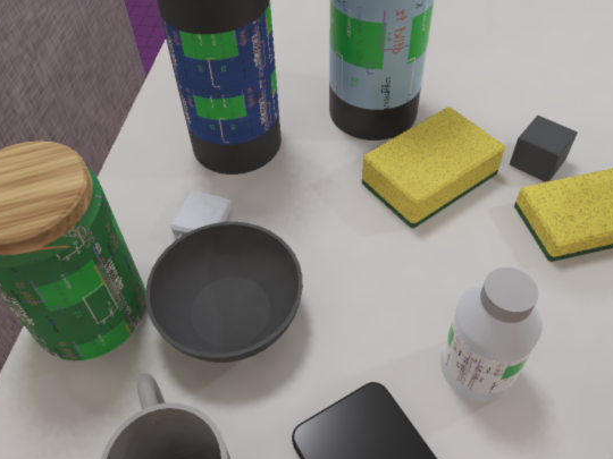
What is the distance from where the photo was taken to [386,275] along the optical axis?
0.49 meters

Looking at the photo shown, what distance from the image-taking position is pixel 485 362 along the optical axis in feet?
1.25

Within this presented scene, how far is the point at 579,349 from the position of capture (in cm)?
44.9

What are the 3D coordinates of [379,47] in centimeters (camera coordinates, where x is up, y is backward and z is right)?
(15.2, -49.6, 6.1)

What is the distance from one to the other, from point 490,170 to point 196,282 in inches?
10.72

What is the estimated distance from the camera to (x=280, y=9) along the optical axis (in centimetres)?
72.4

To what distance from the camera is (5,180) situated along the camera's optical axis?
35.9 centimetres

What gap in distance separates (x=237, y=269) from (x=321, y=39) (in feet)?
1.08

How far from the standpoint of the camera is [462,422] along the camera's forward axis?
0.42m

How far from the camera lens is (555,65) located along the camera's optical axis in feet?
2.11

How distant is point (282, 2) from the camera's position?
0.73m

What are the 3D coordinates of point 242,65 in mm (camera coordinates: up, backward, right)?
(130, -466, -51)

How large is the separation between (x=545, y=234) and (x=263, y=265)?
0.734ft

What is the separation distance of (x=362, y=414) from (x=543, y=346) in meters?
0.14

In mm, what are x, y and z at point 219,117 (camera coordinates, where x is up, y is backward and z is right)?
(95, -503, -74)

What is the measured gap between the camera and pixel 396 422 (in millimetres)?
411
